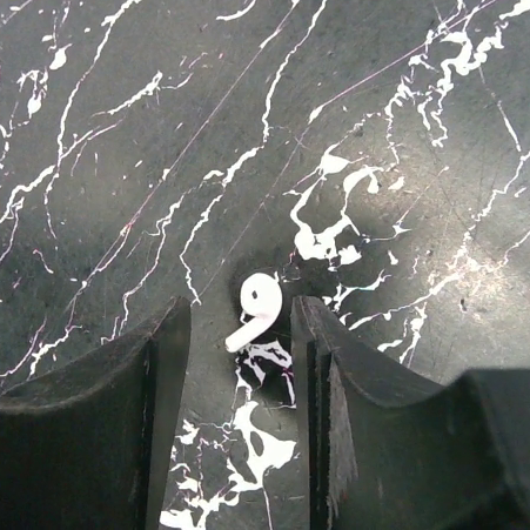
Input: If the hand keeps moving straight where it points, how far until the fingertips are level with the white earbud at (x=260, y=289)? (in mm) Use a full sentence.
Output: Counting only the direction the gripper points, the white earbud at (x=260, y=289) is ahead of the jaw tips by 19 mm.
